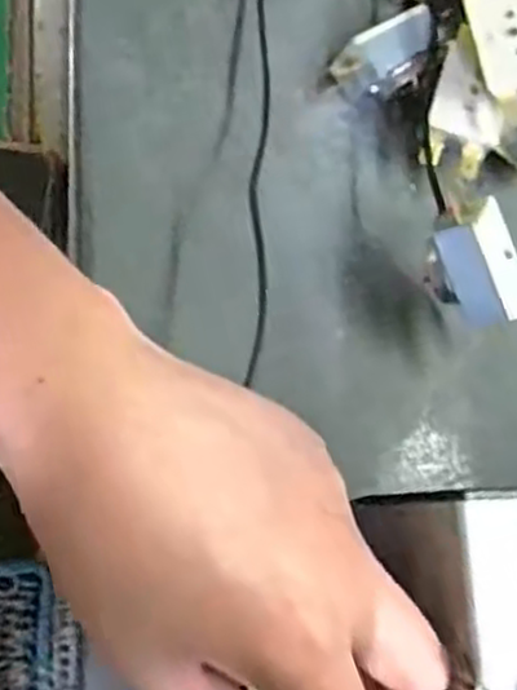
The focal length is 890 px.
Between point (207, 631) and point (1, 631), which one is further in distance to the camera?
point (1, 631)

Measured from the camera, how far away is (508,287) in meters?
0.31

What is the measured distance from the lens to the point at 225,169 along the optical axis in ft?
1.11

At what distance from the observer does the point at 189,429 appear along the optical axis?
228 millimetres

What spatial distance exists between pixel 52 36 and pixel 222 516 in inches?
9.33

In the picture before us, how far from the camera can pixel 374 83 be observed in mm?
345

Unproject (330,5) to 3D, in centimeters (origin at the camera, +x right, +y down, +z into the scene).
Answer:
(3.1, -14.4, 36.7)

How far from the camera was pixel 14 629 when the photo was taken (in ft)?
0.97

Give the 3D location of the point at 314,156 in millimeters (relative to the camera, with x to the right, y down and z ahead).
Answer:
(22, -76, 354)

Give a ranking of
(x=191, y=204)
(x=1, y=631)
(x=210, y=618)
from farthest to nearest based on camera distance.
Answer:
1. (x=191, y=204)
2. (x=1, y=631)
3. (x=210, y=618)

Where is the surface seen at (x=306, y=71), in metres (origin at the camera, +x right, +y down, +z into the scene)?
(0.020, -0.112, 0.358)

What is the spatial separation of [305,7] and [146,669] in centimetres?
25.9

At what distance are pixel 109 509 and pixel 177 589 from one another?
0.99 inches

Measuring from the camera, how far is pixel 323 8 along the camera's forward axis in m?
0.37

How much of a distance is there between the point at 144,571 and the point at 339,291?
0.16m

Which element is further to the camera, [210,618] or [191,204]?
[191,204]

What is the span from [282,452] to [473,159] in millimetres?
167

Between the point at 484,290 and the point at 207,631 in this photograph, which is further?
the point at 484,290

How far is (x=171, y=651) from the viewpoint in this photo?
23.1cm

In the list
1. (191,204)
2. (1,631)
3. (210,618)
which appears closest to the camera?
(210,618)

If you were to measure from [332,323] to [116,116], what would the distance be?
0.12 m

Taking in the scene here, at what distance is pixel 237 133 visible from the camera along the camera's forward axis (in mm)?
343

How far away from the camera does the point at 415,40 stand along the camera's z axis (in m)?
0.34
